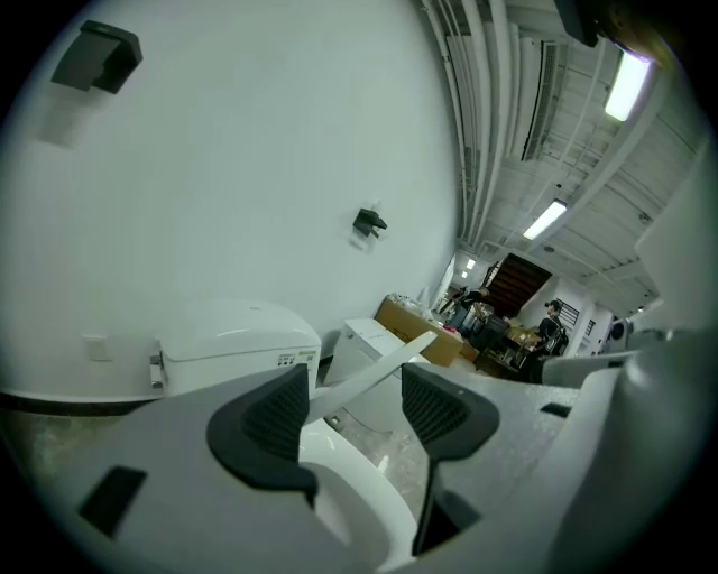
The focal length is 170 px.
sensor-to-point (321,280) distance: 81.4 cm.
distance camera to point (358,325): 102.7 cm.
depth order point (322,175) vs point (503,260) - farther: Point (503,260).
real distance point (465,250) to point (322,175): 507.6 cm.
